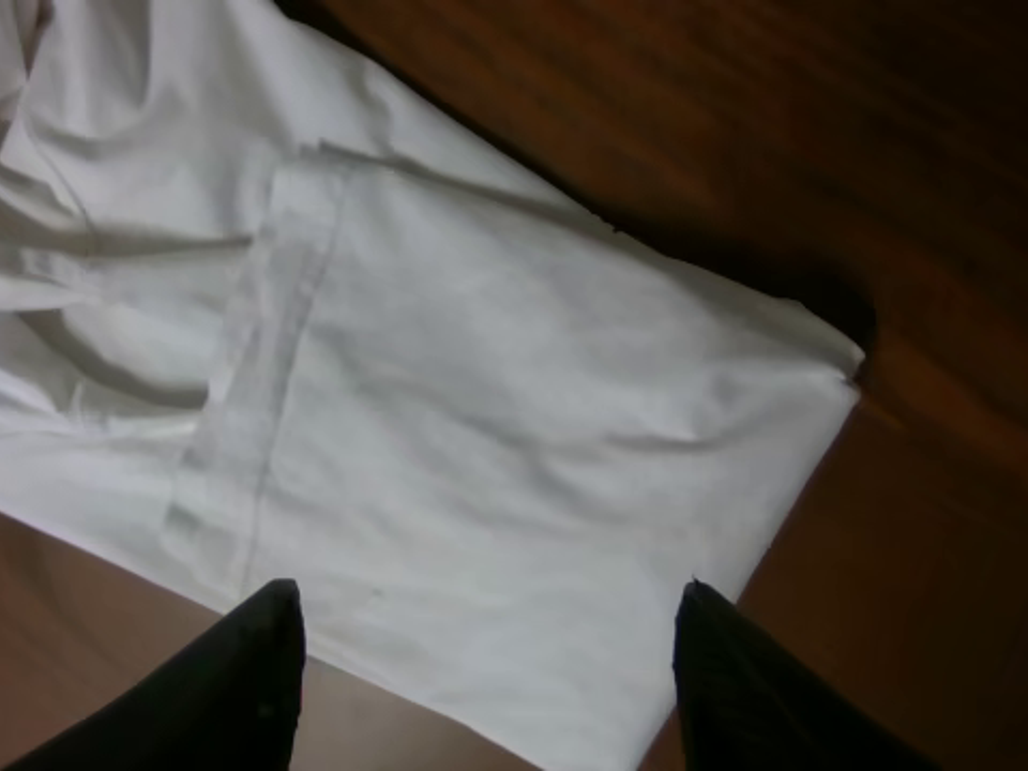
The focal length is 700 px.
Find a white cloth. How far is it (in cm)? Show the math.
Location: (270, 356)
Edge pixels: (169, 586), (404, 91)
Apparent size = √((404 - 169)² + (586 - 91)²) = 548 px
True size ≈ 20.8 cm
Depth = focal length · true size / apparent size = 700 · 20.8 / 548 = 26.6 cm
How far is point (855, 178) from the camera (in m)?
0.21
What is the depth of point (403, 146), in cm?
23.1
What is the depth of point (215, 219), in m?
0.25
